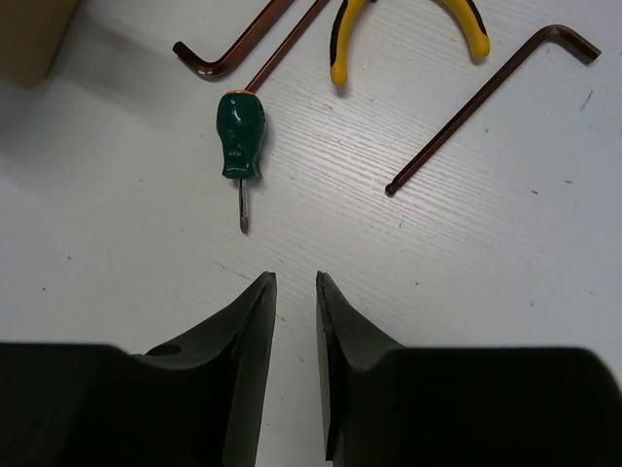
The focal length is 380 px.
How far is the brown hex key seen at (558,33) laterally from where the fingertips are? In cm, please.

16.8 centimeters right.

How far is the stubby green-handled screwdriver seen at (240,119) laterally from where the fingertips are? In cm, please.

4.3 centimeters left.

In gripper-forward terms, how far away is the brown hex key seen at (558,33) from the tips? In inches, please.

7.2 inches.

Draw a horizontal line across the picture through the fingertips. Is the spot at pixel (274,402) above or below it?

Below.

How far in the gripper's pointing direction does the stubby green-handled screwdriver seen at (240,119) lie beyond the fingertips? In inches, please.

5.7 inches.

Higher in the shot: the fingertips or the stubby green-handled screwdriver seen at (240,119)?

The stubby green-handled screwdriver seen at (240,119).

